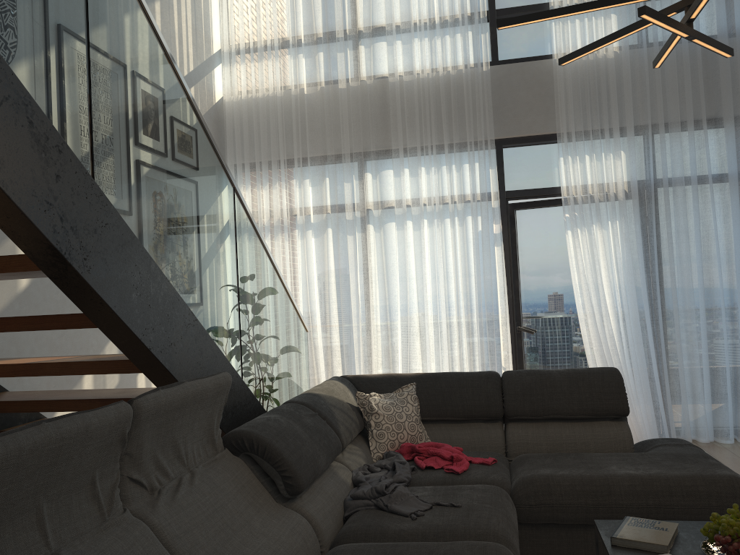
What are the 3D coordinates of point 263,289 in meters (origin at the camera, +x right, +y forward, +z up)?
(-0.53, 3.21, -0.06)

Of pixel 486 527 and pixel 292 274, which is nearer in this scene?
pixel 486 527

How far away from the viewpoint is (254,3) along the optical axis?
18.4ft

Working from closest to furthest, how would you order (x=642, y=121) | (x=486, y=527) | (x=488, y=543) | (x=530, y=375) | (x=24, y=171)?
(x=24, y=171)
(x=488, y=543)
(x=486, y=527)
(x=530, y=375)
(x=642, y=121)

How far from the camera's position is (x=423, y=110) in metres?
5.27

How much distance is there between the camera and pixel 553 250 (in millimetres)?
5463

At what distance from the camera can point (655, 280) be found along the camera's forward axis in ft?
16.0

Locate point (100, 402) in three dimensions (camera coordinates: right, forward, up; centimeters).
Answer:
(-109, 258, -51)

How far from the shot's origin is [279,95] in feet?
17.9

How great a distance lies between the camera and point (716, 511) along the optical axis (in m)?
2.58

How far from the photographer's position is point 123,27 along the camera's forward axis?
6.83 ft

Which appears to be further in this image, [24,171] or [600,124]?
[600,124]

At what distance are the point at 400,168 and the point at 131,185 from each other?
3.43 m

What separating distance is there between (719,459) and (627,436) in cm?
157

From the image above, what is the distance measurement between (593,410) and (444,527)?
1.48m

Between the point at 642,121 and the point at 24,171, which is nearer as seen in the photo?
the point at 24,171

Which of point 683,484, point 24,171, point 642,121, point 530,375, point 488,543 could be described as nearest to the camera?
point 24,171

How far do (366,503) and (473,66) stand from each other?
3.95 metres

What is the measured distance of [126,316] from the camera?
192 cm

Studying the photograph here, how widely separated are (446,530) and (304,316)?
3.33 metres

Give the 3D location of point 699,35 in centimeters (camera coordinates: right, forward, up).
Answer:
(105, 204, 77)

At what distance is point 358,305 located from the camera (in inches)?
209

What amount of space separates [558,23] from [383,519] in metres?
4.22
